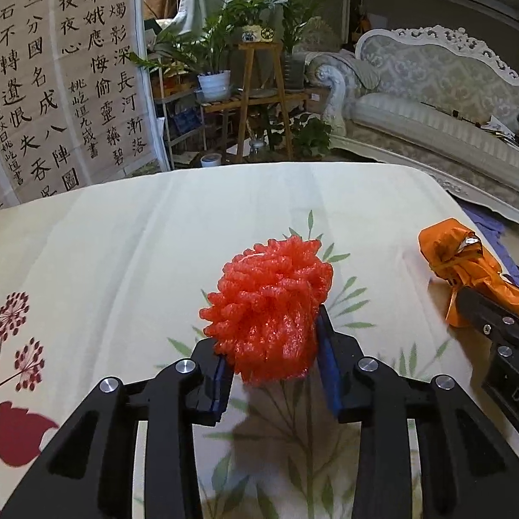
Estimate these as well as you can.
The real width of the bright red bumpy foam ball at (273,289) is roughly 4 cm.
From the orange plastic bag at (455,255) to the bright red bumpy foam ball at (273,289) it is 11 cm.
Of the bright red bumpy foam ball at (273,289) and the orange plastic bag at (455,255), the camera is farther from the orange plastic bag.
